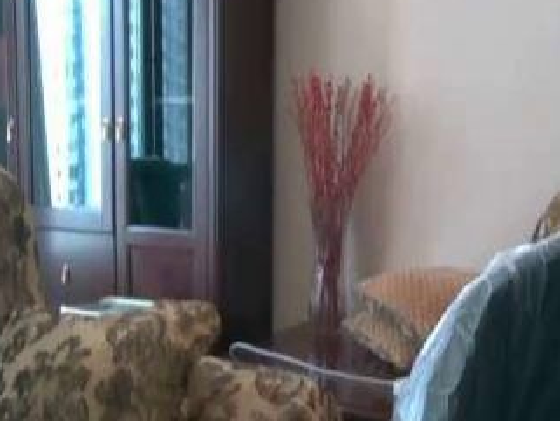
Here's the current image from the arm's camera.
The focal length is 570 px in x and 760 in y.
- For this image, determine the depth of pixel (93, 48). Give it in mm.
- Estimated at 2533 millimetres.
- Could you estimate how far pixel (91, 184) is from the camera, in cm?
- It's roughly 254.2 centimetres from the lens.
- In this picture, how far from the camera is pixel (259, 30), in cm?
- Somewhere near 244.4 centimetres.
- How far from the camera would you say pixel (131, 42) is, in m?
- Around 2.426 metres.
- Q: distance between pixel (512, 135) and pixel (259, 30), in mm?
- Just about 1083 millimetres.
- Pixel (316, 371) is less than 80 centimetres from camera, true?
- no
